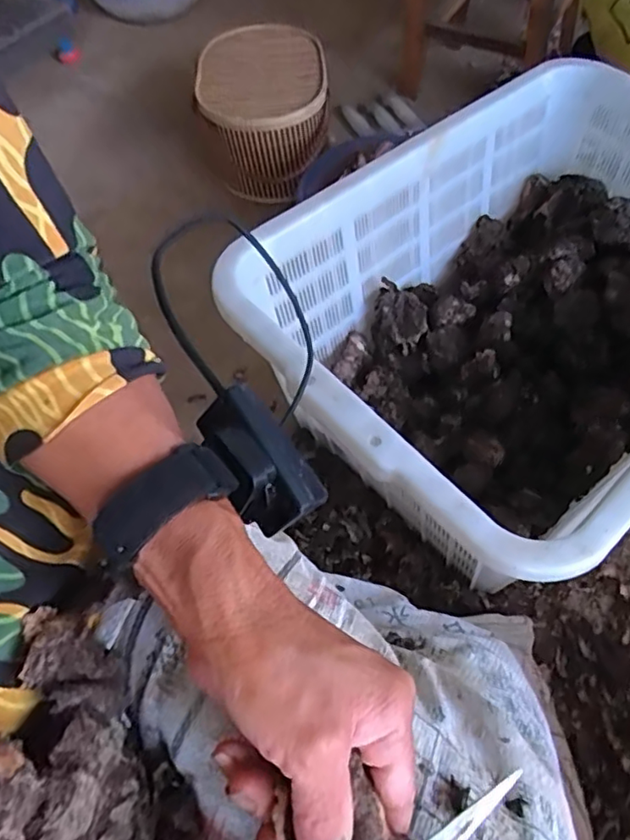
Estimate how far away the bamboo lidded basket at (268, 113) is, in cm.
100.7
